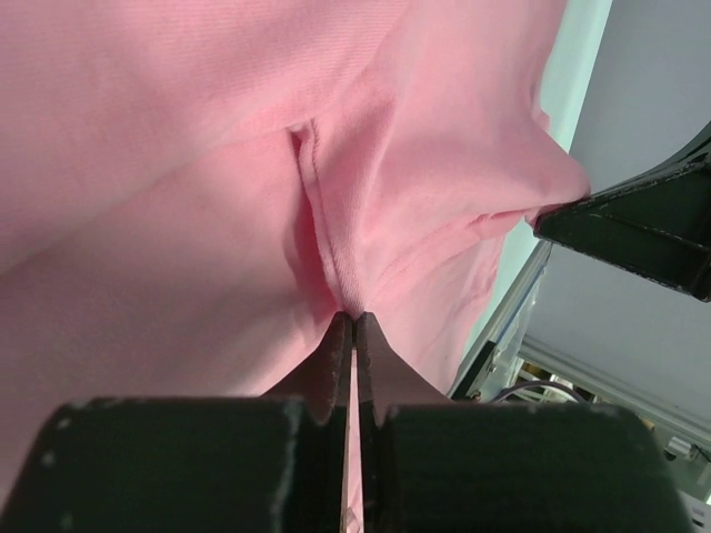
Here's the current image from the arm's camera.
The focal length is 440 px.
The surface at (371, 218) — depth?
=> Depth: 14.9 cm.
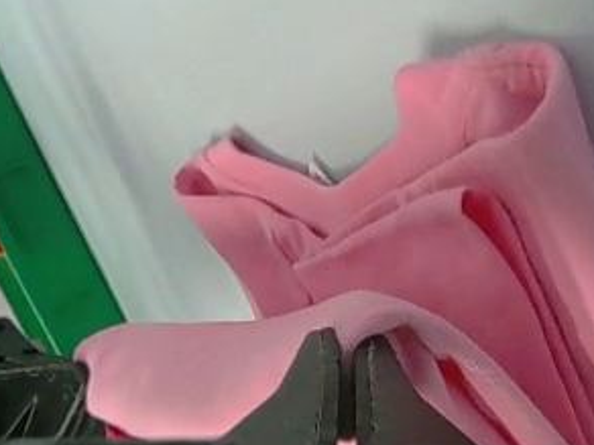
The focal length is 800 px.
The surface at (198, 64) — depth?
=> Depth: 29.4 cm.
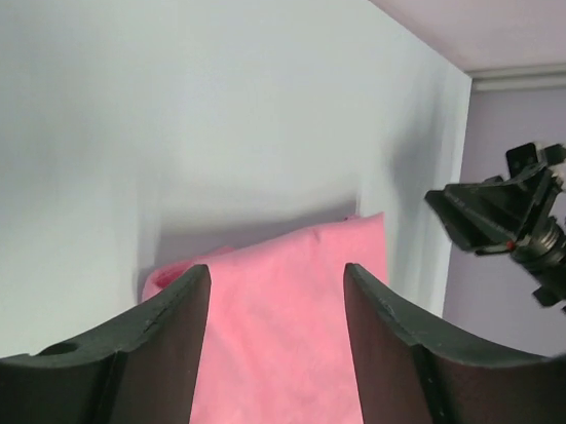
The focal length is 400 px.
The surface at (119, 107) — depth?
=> Depth: 18.9 cm.
